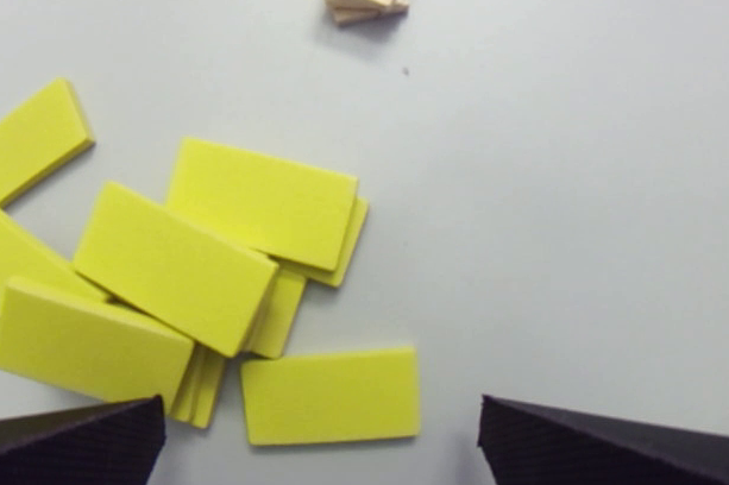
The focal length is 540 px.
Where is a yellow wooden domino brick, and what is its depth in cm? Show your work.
Location: (270, 201)
Endpoints: (171, 181), (346, 224)
Apparent size = √((346 - 171)² + (224 - 181)²) = 180 px
True size ≈ 4.1 cm
Depth = focal length × true size / apparent size = 540 × 4.1 / 180 = 12.3 cm
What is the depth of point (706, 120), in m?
0.118
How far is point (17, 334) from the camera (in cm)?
10.8
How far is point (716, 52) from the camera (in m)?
0.116
